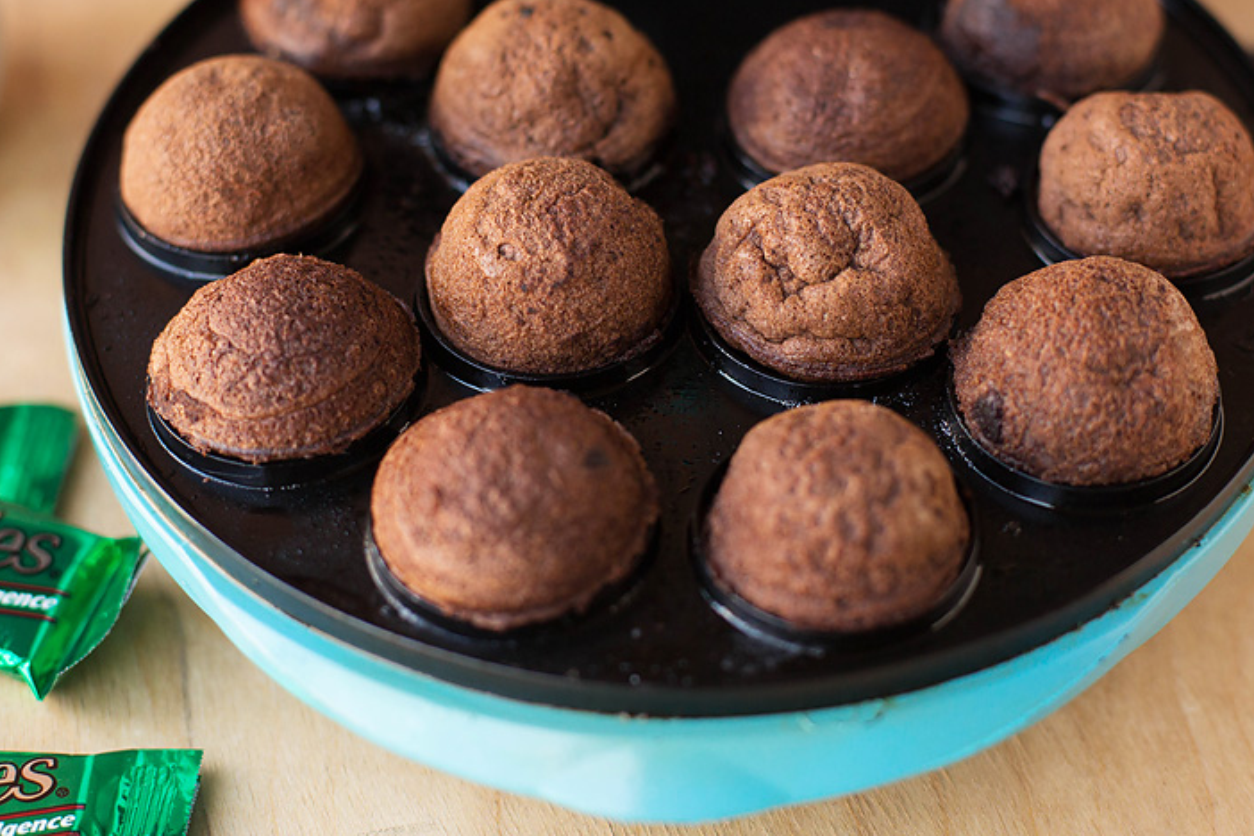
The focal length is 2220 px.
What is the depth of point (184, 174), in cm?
38.0
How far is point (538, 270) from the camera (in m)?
0.355
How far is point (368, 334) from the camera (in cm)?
35.4
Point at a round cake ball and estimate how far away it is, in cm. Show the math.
Pixel: (511, 508)
Edge pixels: (376, 522), (654, 490)
Size in pixels = sqrt((654 - 376)**2 + (522 - 490)**2) = 280 px
Real size ~ 4.1 cm
Distance = focal length * real size / size in pixels = 2220 * 4.1 / 280 = 32.5 cm
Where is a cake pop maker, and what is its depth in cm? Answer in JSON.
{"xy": [690, 401], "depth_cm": 36.6}
